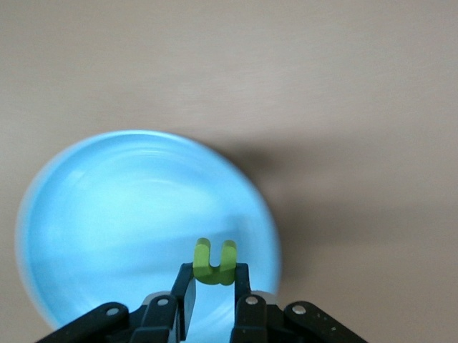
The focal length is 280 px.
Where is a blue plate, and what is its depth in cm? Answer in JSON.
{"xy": [117, 212], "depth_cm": 22.5}
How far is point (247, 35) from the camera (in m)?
0.198
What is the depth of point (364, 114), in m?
0.202
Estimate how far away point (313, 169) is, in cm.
21.2
